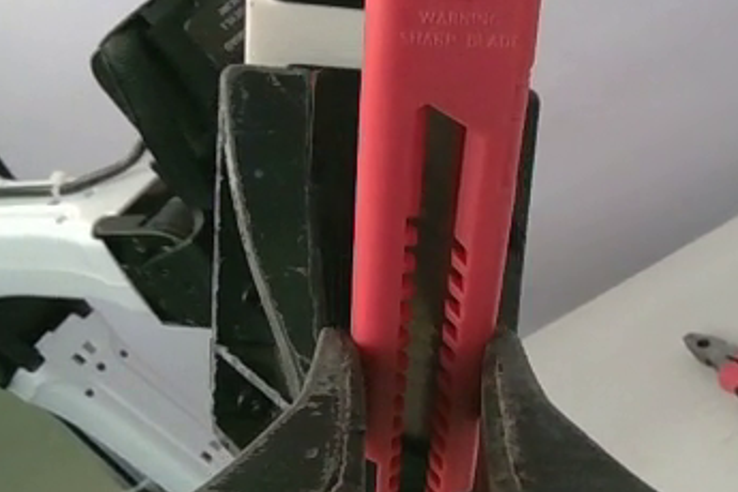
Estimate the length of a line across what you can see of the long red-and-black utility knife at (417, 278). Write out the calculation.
Physical size ≈ 2.2 cm
Endpoints: (353, 273), (502, 285)
Size in pixels = √((502 − 353)² + (285 − 273)²) = 149 px
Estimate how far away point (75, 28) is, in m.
0.708
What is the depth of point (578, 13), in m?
0.770
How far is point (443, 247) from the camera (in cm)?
12.4
